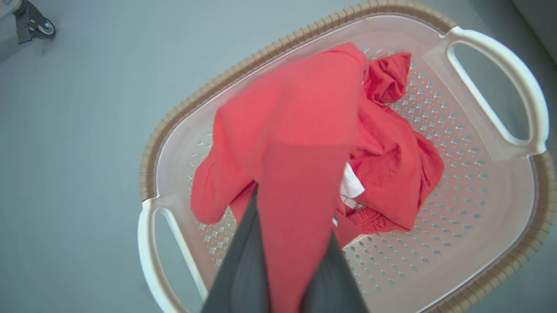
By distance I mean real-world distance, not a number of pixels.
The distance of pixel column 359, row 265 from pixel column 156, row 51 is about 48.2cm.
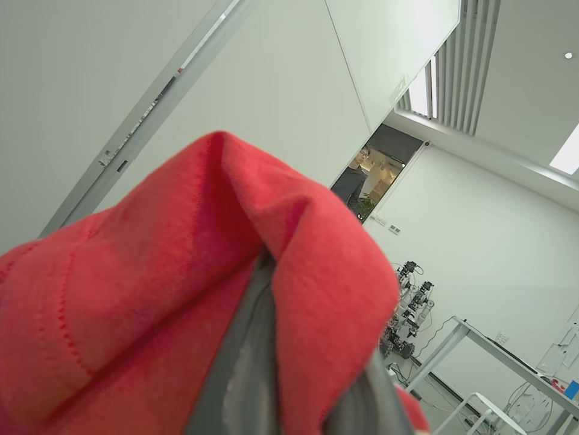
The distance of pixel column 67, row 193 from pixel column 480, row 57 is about 390.2cm.
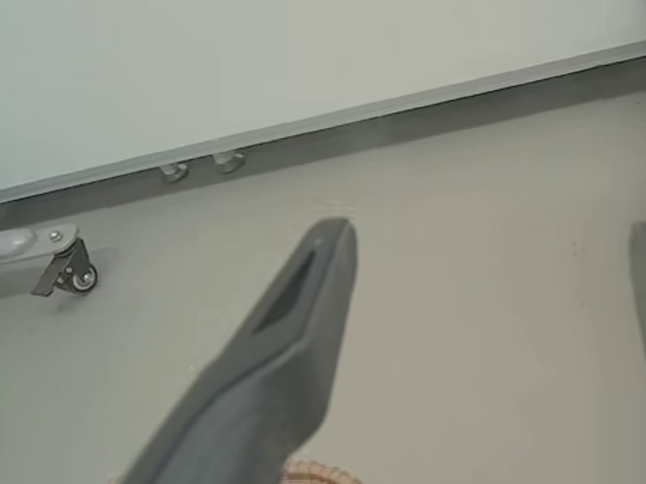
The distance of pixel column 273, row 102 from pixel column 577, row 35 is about 36.7cm.
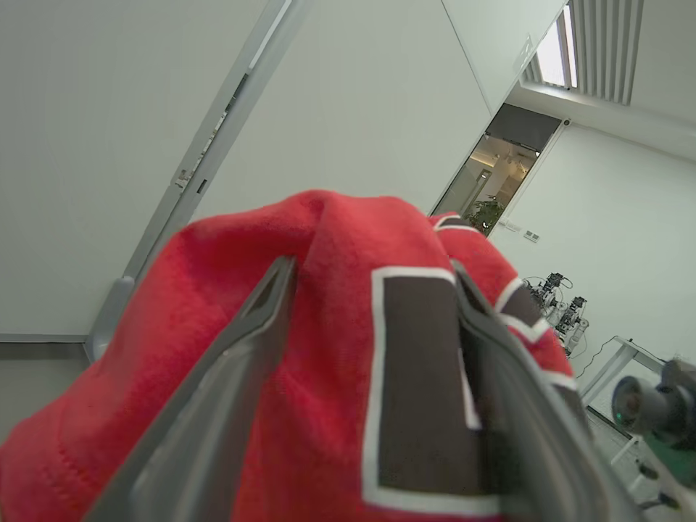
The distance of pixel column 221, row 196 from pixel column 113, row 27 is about 37.1cm.
